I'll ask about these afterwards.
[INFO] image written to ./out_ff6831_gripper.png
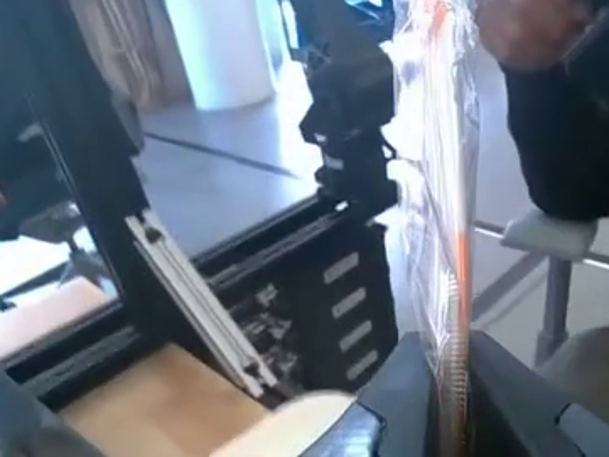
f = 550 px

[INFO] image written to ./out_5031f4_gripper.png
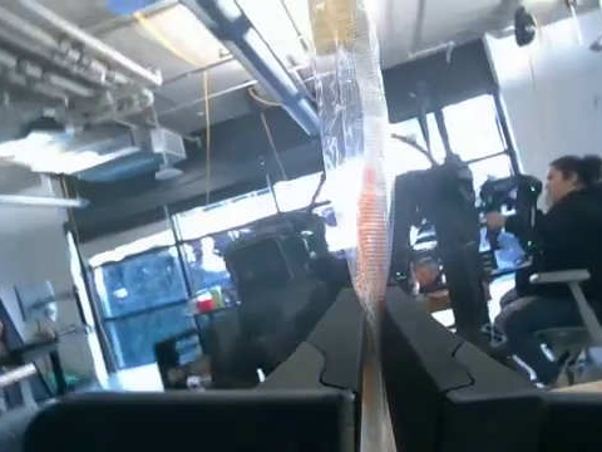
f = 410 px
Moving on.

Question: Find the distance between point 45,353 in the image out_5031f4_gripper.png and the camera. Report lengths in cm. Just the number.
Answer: 393.8

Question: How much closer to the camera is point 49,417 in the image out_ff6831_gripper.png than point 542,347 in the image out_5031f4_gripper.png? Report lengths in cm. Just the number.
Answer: 147.2

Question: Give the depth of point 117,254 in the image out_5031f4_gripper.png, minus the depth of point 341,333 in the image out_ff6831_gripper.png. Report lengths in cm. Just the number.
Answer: 463.0

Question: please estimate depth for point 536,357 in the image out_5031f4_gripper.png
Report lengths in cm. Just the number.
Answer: 185.1

